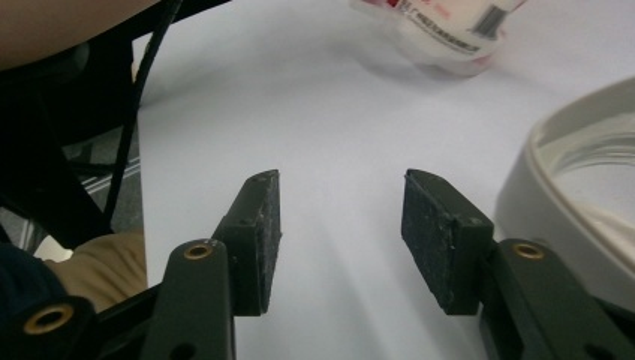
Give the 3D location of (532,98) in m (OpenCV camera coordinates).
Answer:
(0.158, -0.060, 0.237)

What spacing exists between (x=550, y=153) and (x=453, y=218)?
0.060m

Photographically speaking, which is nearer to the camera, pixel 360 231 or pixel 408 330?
pixel 408 330

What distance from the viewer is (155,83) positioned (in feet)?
1.181

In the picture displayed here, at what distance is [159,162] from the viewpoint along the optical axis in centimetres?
28.2

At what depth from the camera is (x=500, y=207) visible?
0.385 feet

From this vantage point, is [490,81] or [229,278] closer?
[229,278]

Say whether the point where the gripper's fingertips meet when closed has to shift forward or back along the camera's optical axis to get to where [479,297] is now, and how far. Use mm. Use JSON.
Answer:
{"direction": "back", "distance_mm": 40}

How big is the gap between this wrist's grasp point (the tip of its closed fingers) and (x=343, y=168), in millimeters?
124

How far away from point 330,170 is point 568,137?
0.489 ft

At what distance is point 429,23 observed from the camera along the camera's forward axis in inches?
8.87

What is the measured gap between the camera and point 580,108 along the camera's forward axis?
102 mm

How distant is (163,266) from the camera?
21.9 cm

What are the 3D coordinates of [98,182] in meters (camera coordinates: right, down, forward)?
(-0.855, 0.011, 1.264)

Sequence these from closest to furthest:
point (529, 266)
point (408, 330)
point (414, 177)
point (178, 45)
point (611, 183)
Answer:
point (529, 266), point (414, 177), point (408, 330), point (611, 183), point (178, 45)

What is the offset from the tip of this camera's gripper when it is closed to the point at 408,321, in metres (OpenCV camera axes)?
(0.038, 0.066, 0.054)

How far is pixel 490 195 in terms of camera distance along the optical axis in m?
0.198

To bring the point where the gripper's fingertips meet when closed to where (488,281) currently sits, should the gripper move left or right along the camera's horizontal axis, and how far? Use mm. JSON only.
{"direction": "right", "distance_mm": 28}

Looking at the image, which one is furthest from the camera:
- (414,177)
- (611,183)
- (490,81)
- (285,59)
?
(285,59)

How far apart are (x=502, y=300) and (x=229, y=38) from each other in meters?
0.396

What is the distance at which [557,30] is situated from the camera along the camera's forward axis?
273 mm

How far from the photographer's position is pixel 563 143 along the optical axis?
0.354ft

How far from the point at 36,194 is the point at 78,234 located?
7.8 centimetres

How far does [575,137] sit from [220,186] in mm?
215

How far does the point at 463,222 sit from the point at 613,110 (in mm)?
83

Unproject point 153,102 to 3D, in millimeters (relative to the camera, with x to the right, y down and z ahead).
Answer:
(-171, -80, 339)

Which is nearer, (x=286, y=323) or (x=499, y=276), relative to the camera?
(x=499, y=276)
